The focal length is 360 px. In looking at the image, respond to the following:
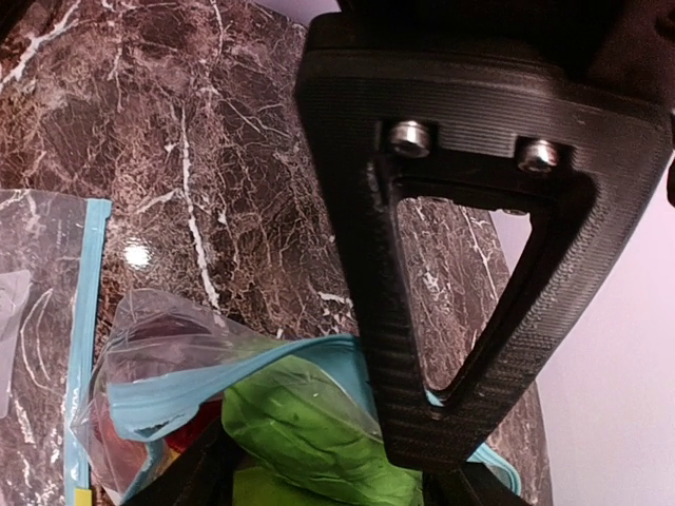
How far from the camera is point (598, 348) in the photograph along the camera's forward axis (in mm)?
438

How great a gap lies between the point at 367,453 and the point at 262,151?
0.925ft

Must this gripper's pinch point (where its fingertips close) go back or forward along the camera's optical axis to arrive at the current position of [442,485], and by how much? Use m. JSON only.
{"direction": "back", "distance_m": 0.026}

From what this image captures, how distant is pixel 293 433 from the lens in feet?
0.254

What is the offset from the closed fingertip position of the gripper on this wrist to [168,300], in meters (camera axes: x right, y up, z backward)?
(-0.099, 0.023, -0.116)

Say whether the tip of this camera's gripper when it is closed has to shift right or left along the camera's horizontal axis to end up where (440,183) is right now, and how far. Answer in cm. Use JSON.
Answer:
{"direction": "right", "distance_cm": 2.0}

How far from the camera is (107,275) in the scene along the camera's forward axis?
19.1 centimetres

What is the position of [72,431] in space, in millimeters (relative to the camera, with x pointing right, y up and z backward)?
(-135, -94, -142)

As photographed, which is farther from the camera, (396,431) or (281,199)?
(281,199)

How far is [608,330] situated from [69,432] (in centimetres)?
63.8

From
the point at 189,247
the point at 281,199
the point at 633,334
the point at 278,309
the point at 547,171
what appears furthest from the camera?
the point at 633,334

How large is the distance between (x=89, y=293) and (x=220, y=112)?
0.651 ft

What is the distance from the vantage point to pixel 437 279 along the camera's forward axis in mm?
402

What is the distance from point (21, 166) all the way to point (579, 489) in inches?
31.04

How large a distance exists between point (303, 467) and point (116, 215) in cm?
20.1

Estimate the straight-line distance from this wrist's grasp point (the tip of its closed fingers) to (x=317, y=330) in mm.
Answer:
181

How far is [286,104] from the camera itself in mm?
361

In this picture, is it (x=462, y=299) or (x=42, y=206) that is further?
(x=462, y=299)

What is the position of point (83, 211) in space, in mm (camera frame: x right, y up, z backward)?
(-155, 27, -193)

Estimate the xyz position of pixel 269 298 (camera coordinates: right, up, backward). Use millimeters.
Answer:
(-42, -33, -259)

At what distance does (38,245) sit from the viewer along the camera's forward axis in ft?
0.547

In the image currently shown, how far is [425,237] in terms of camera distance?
42.2 cm

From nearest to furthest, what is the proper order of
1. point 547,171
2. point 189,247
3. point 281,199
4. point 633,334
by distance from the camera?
point 547,171
point 189,247
point 281,199
point 633,334

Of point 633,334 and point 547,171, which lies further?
point 633,334

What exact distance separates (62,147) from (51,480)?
0.686 ft

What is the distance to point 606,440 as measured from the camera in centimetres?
39.2

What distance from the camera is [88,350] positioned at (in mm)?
166
